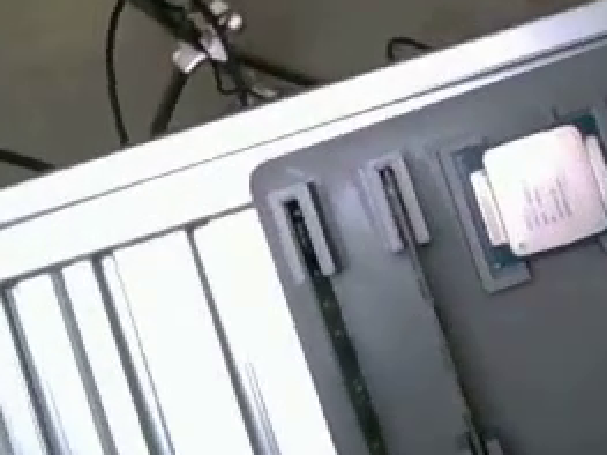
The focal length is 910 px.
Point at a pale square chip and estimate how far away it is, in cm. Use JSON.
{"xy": [550, 197], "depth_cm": 33.8}
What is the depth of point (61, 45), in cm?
122.3
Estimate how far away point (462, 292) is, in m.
0.35
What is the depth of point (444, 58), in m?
0.36
